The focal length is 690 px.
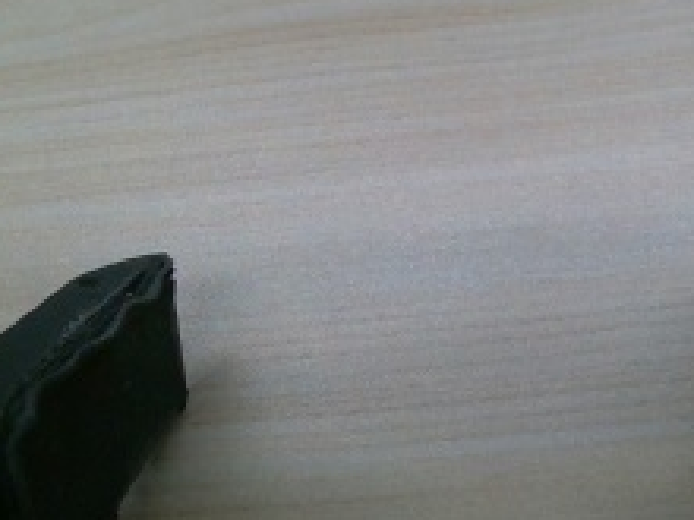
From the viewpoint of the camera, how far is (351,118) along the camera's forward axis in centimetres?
12.3

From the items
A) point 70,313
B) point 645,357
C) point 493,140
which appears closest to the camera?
point 70,313

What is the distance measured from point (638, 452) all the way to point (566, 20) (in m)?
0.082

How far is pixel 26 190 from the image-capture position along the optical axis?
12.3 centimetres

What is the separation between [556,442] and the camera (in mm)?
94

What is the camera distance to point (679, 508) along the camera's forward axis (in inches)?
3.46

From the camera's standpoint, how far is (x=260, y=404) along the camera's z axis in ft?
0.332

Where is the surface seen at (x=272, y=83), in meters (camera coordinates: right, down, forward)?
(-0.013, -0.032, 0.128)

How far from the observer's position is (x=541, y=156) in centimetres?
11.5

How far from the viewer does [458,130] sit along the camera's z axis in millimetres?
119

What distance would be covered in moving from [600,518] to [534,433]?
1.4cm

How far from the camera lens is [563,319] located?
4.00 inches

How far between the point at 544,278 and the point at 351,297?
0.099 feet

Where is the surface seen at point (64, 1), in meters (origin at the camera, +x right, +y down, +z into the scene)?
(-0.055, -0.051, 0.142)

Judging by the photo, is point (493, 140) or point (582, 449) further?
point (493, 140)

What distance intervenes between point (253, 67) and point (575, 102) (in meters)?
0.060

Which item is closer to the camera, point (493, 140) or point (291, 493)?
point (291, 493)

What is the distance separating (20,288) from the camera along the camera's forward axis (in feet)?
0.374

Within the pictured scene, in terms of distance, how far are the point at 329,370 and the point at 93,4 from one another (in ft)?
0.298

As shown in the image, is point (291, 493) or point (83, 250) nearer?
point (291, 493)

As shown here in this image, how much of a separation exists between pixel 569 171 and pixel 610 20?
1.46 inches

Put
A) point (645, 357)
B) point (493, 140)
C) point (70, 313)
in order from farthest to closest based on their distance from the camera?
point (493, 140)
point (645, 357)
point (70, 313)

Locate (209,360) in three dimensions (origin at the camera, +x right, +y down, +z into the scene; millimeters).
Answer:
(-20, 15, 105)
